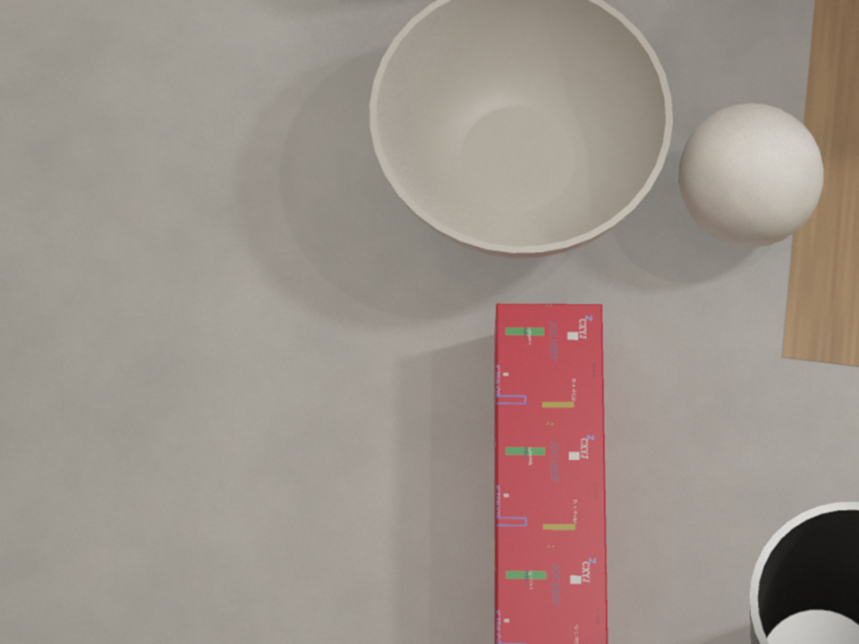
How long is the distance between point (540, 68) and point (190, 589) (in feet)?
0.929

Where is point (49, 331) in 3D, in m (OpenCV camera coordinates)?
(-0.166, 0.004, 1.241)

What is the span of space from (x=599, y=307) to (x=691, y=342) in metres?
0.057

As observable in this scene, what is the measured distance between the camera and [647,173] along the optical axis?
4.024ft

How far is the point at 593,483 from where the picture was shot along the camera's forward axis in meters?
1.176

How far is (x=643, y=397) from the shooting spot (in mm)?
1231

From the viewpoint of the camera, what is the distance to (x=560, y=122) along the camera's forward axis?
4.177ft

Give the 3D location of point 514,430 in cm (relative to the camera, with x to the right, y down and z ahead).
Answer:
(3.6, 4.5, 118.5)

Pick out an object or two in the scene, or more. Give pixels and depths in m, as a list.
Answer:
- bowl (521,122): 1.273 m

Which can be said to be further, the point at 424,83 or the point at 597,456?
the point at 424,83

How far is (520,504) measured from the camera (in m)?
1.173

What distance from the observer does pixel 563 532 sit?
116.9cm

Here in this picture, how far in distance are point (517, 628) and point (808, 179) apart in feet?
0.760

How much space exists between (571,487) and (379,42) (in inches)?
9.52

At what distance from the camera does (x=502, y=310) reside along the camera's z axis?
3.950ft

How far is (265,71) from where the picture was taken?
1287 millimetres

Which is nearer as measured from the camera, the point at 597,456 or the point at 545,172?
the point at 597,456
